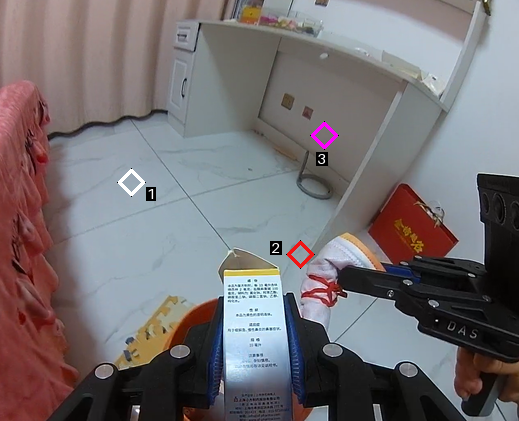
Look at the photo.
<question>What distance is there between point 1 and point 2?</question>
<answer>Approximately 801 mm.</answer>
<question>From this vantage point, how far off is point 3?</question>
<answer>Roughly 1368 mm from the viewpoint.</answer>
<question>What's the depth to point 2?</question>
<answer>Close to 966 mm.</answer>
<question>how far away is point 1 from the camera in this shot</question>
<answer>1033 mm, roughly.</answer>
